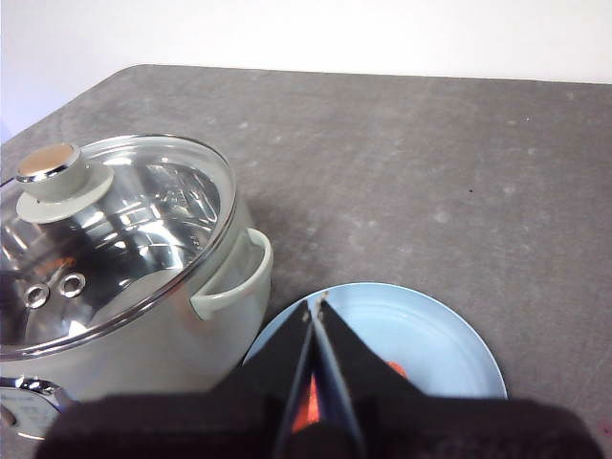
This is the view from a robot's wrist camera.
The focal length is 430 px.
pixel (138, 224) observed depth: 43.5 centimetres
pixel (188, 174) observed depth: 40.4 centimetres
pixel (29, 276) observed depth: 37.2 centimetres
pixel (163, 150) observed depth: 40.9 centimetres
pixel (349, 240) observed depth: 47.1 centimetres
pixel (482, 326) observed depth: 37.2 centimetres
